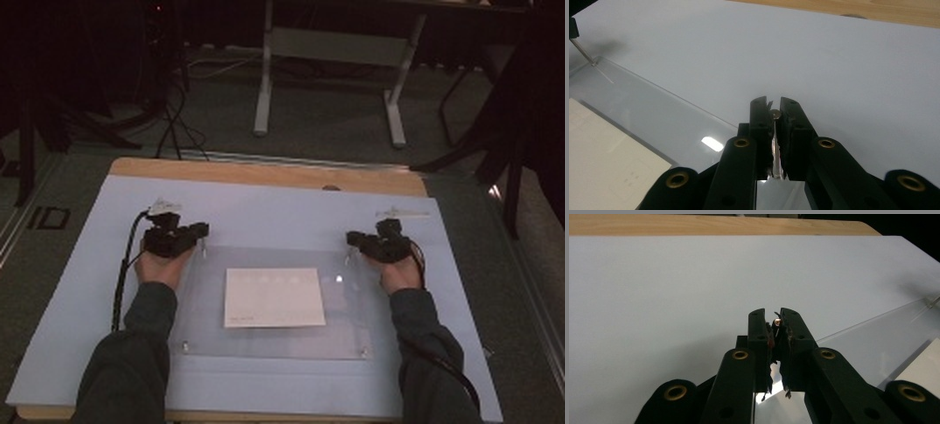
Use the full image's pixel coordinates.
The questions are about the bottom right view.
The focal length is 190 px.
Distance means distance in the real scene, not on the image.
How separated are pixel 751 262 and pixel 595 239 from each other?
0.161m

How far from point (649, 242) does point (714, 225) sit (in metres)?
0.126

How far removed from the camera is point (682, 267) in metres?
0.195

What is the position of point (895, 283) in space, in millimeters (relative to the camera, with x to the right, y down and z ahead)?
(230, -60, 308)

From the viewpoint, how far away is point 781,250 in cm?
27.1

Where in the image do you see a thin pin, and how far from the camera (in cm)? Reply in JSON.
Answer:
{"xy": [777, 322], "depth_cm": 9.9}

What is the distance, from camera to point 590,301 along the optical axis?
0.145 m

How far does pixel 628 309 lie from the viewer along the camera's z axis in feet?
0.492

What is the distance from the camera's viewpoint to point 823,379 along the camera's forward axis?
62 mm

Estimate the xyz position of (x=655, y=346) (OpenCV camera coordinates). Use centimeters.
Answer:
(-7.2, 2.0, 13.7)

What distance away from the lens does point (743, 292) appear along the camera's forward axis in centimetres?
19.7

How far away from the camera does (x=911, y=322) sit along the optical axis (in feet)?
0.816

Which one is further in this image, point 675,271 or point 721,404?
point 675,271

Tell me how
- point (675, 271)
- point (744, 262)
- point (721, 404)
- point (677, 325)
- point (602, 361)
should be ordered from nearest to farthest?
point (721, 404) < point (602, 361) < point (677, 325) < point (675, 271) < point (744, 262)

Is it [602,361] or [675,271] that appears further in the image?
[675,271]

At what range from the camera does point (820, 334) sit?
0.190 meters

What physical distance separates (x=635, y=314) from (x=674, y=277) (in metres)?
0.053

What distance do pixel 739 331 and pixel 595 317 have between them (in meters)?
0.108
